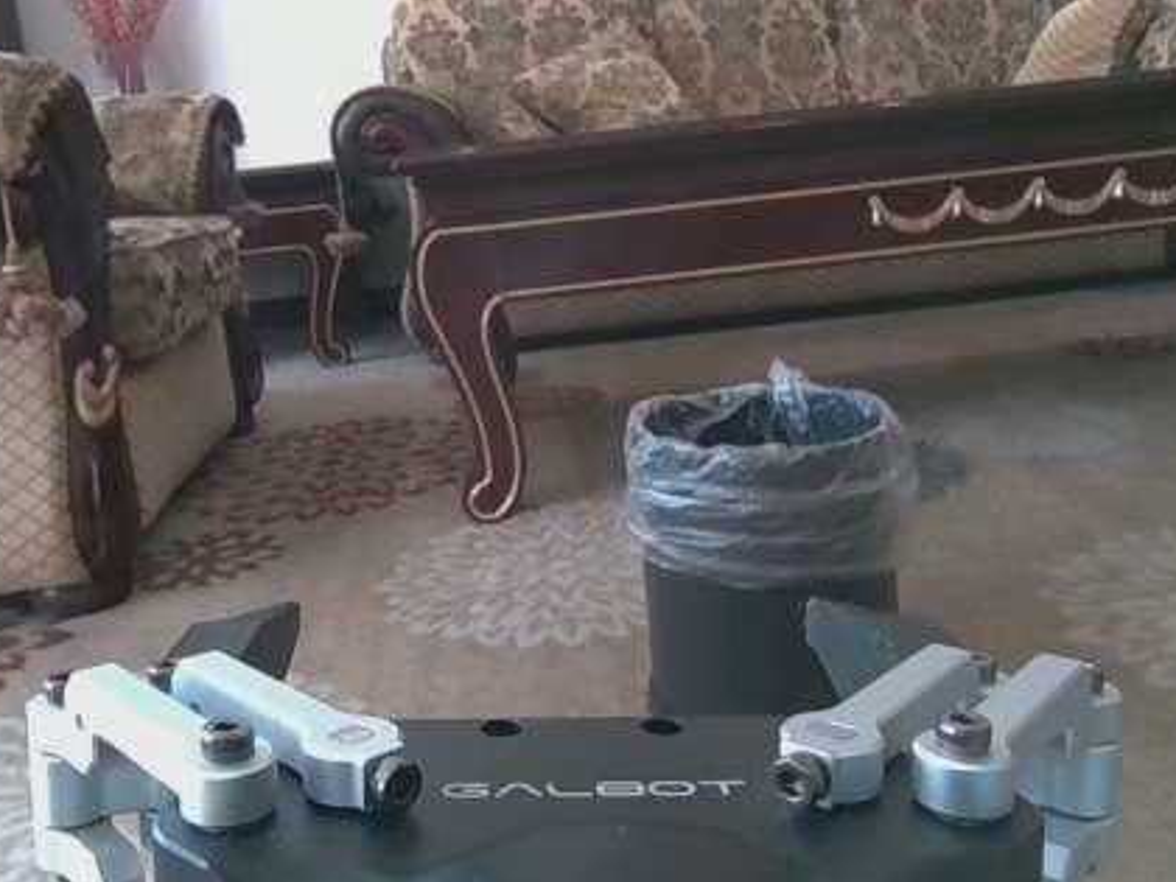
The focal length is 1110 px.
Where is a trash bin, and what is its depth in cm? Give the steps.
Location: (765, 488)
Endpoints: (643, 543), (898, 532)
Apparent size = √((898 − 643)² + (543 − 532)²) = 255 px
True size ≈ 20.0 cm
Distance = focal length × true size ÷ apparent size = 1110 × 20.0 ÷ 255 = 87.1 cm
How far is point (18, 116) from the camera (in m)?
1.141
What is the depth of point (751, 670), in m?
0.890
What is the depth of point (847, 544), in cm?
85.7
